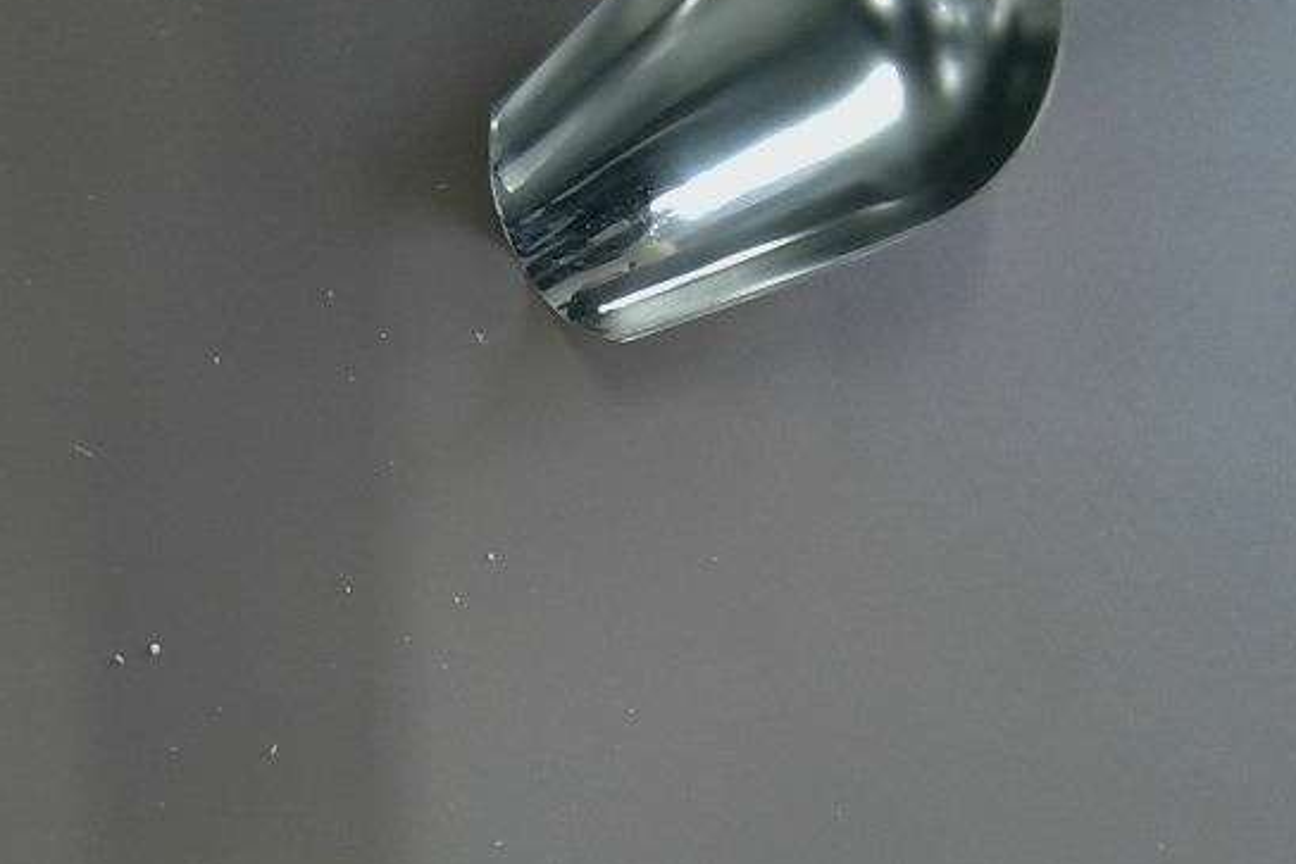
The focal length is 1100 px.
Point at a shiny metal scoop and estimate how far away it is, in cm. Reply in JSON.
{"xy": [775, 132], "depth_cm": 28.6}
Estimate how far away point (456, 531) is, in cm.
32.4
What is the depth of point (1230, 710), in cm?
32.9
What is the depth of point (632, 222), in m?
0.297
